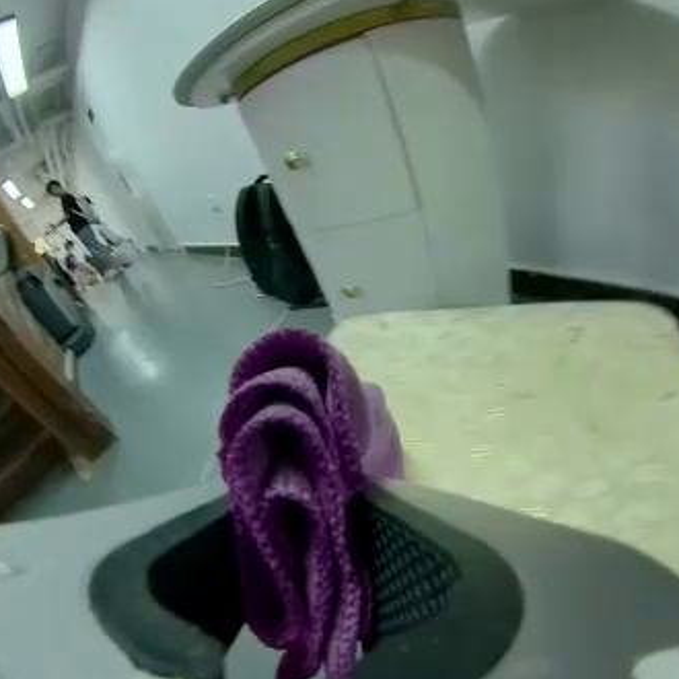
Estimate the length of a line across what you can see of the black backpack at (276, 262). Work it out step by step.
Actual size ~ 51.9 cm
Edge pixels: (242, 190), (297, 306)
Apparent size = sqrt((297 - 242)**2 + (306 - 190)**2) = 128 px
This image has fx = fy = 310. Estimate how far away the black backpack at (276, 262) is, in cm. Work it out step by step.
Depth = focal length * actual size / apparent size = 310 * 51.9 / 128 = 125.7 cm
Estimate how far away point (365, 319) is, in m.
0.33
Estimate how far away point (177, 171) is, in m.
1.97
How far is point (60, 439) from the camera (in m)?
0.91
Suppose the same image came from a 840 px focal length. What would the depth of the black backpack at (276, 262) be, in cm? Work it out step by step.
Depth = focal length * actual size / apparent size = 840 * 51.9 / 128 = 340.6 cm
